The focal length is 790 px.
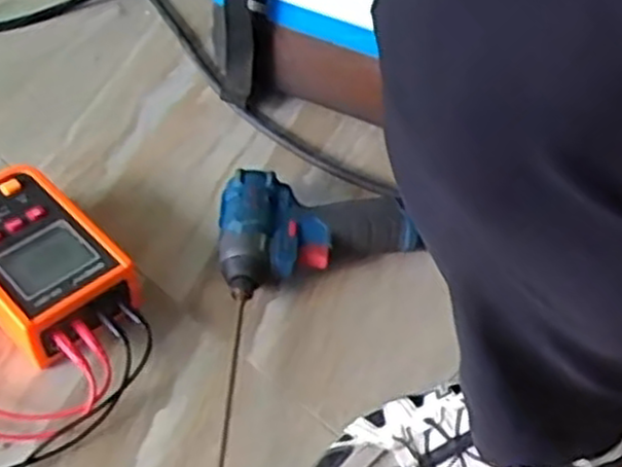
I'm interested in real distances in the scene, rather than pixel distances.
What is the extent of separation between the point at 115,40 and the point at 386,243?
444 millimetres

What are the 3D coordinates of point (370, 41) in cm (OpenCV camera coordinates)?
(5.8, -18.5, 76.2)

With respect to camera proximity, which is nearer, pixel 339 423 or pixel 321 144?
pixel 339 423

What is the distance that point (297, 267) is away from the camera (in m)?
0.688

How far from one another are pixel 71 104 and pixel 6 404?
353 mm

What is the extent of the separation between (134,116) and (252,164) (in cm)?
14.2

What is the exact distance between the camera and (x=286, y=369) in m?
0.630

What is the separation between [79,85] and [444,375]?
0.503m

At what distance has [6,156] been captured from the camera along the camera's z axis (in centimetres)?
78.0

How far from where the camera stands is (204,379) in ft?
2.002

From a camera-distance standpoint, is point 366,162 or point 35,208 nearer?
point 35,208

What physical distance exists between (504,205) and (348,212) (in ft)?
1.531

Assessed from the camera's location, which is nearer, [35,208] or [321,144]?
[35,208]

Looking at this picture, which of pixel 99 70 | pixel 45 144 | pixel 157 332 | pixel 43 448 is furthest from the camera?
pixel 99 70

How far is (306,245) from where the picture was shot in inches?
27.22

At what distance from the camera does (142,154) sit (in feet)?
2.593

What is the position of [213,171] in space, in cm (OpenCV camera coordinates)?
(-9.8, -6.3, 79.1)

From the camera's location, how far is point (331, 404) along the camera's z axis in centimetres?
61.6

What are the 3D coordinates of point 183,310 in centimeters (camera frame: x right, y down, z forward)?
(-10.9, 6.5, 67.1)

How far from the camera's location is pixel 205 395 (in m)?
0.599

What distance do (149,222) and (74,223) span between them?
93mm

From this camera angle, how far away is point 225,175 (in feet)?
2.588

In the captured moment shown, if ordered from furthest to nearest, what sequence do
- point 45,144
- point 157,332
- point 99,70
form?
point 99,70
point 45,144
point 157,332
